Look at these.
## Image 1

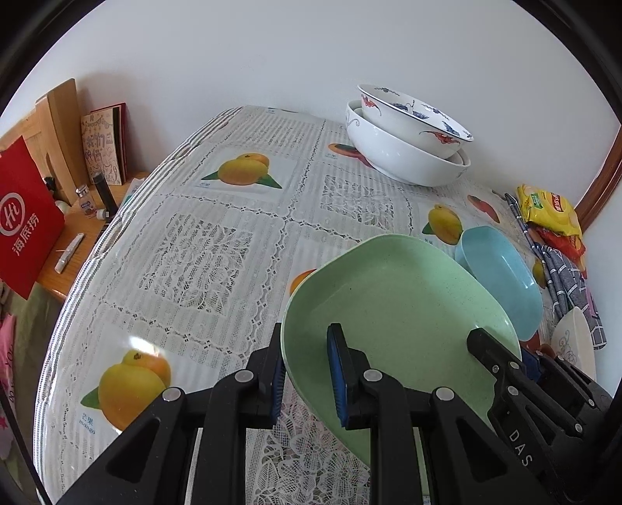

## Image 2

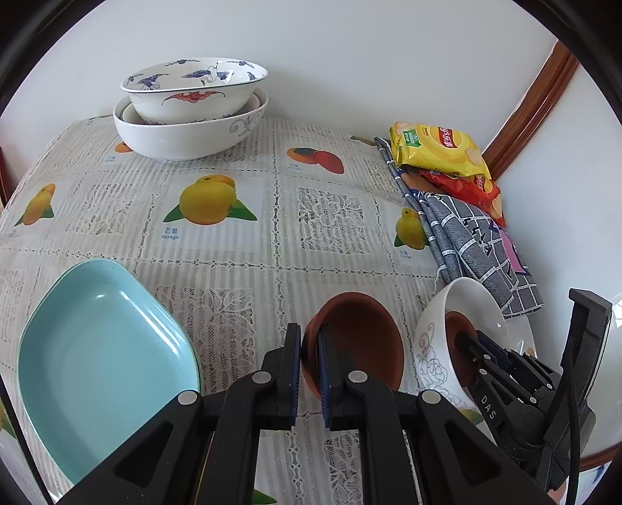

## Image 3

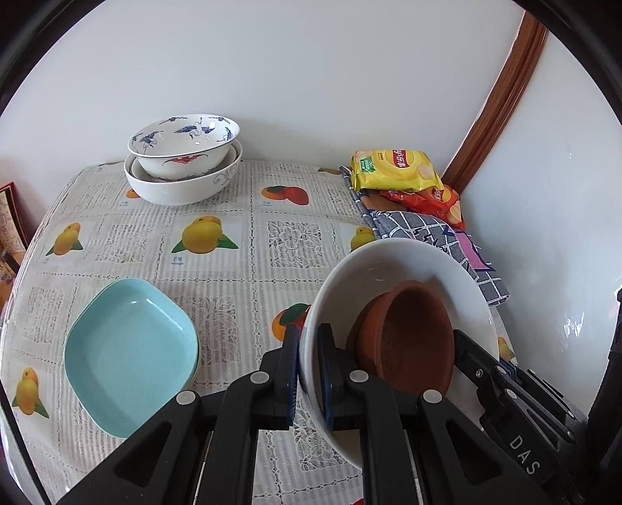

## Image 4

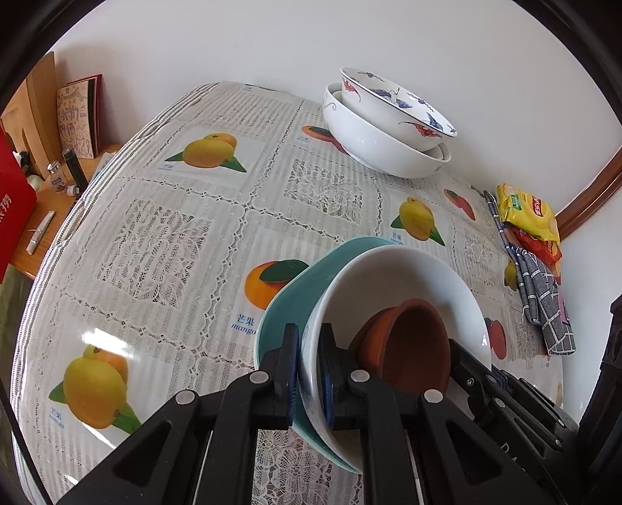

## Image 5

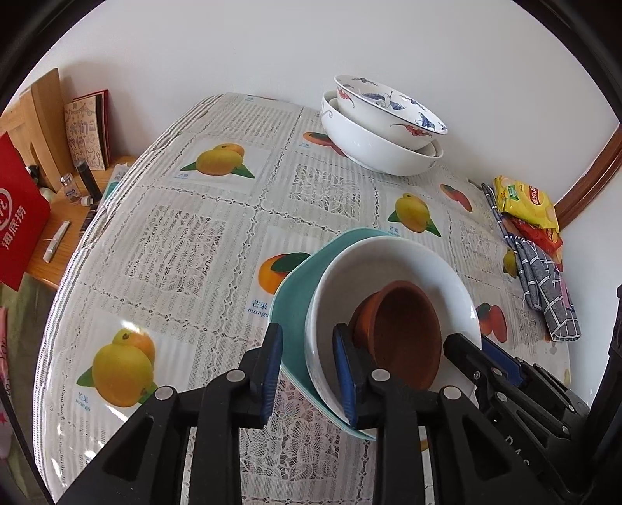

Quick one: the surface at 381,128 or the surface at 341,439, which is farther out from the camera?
the surface at 381,128
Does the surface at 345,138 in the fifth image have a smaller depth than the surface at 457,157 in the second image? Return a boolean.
true
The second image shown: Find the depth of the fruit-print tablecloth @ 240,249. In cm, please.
20 cm
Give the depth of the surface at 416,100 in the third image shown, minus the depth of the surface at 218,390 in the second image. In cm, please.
26 cm
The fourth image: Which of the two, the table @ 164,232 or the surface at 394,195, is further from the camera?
the surface at 394,195
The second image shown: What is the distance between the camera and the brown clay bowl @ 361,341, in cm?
14 cm
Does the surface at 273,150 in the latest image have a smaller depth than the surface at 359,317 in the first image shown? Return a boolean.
false
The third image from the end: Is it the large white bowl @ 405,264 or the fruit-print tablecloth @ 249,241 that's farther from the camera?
the fruit-print tablecloth
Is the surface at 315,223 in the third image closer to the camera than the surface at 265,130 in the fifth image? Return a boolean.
false
